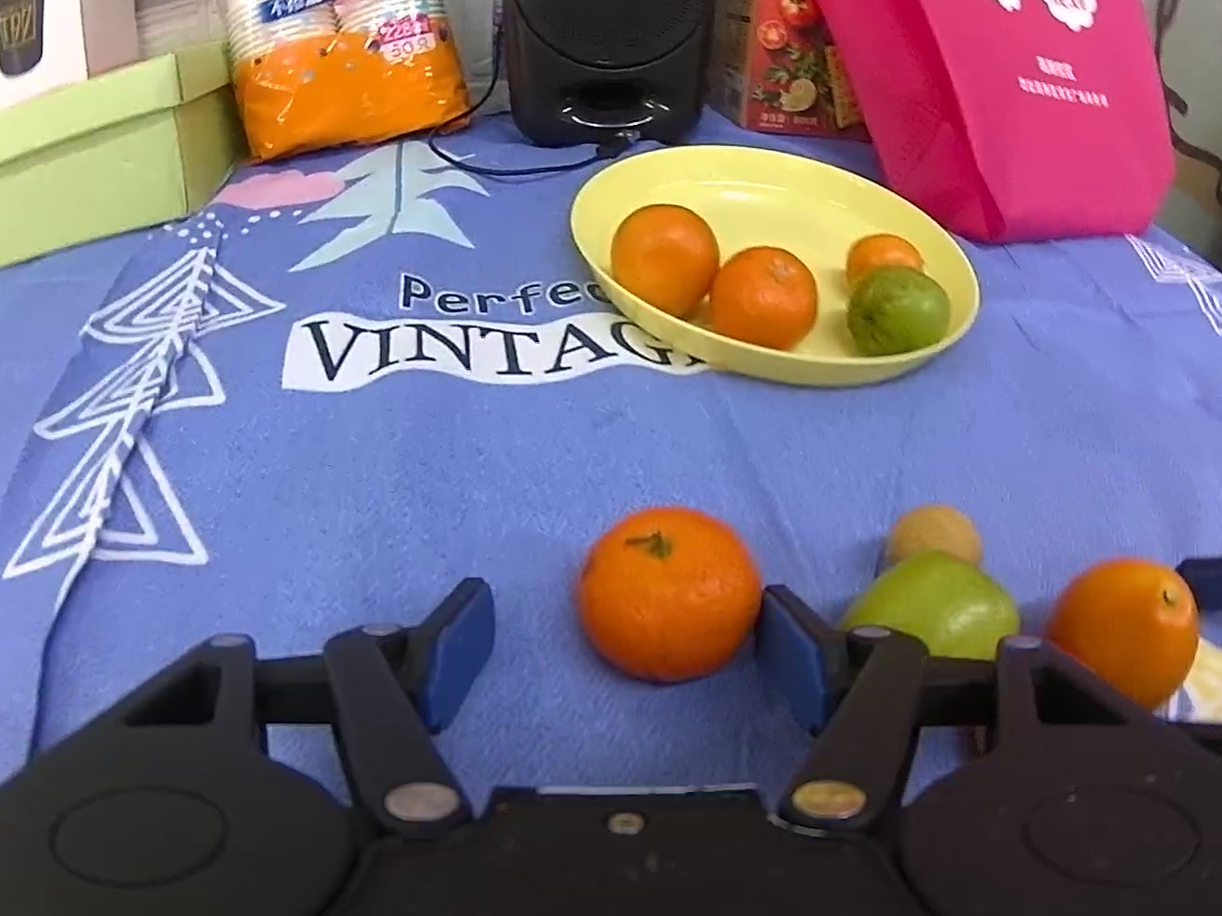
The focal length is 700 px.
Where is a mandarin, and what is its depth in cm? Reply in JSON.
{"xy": [669, 594], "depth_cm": 12.9}
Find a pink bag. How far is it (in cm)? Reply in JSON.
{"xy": [989, 3], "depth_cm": 32.3}
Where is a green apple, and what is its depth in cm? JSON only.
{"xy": [938, 604], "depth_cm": 12.3}
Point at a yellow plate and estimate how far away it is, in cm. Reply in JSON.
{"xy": [918, 352], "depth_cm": 23.3}
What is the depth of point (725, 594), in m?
0.131
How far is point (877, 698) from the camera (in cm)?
7.9
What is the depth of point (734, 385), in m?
0.236
